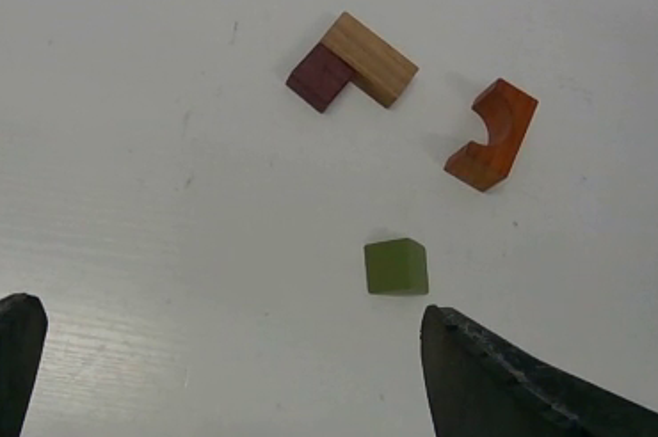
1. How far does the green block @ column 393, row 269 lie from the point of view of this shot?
40 cm
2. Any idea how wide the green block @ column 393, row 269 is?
4 cm
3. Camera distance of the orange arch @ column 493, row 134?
44 cm
